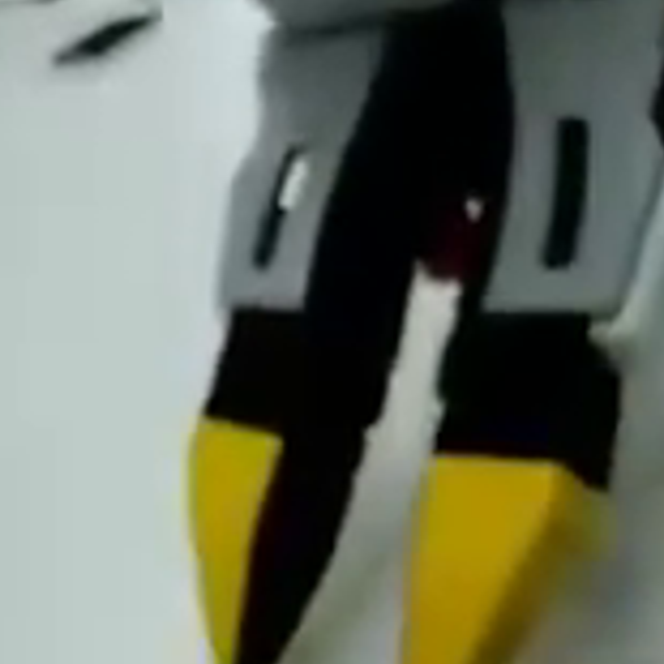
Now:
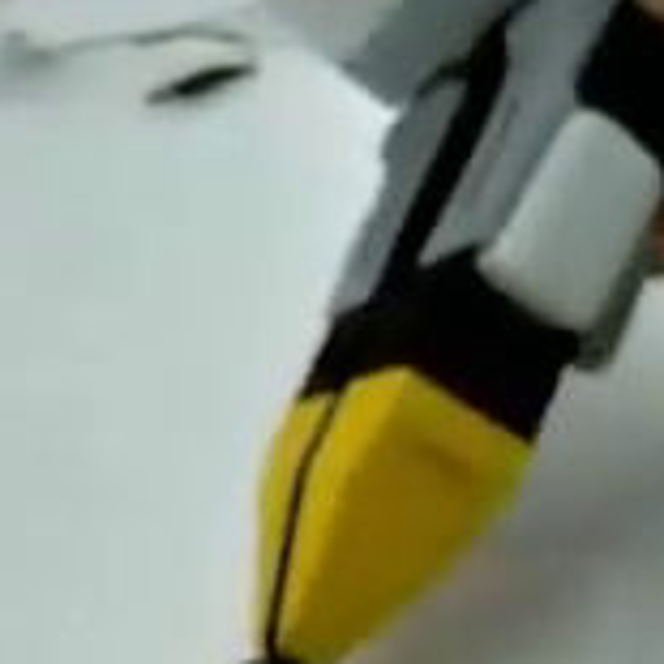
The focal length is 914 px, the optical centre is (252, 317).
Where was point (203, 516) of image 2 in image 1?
[160, 521]
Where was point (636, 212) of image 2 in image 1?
moved
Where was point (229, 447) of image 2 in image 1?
[176, 442]
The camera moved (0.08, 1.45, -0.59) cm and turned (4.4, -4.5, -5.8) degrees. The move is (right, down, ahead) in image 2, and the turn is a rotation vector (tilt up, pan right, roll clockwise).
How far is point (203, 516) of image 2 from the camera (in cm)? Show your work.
In image 1: (160, 521)
Lens distortion: small
With the camera's turn undone = (160, 521) rotated by (-4.4, 4.5, 5.8) degrees = (207, 588)
Shift in y = 588 - 516 = 72 px
Pixels from centre = 588 - 317 = 271 px
Depth = (focal length * move down - pixels from centre * move ahead) / shift = (914 * 1.45 - 271 * (-0.59)) / 72 = (1325.3 - (-159.89)) / 72 = 1485.19 / 72 = 20.6 cm
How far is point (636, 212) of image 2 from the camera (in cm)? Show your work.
In image 1: it moved, so can't triangulate
Depth by eye ≈ 14.6 cm
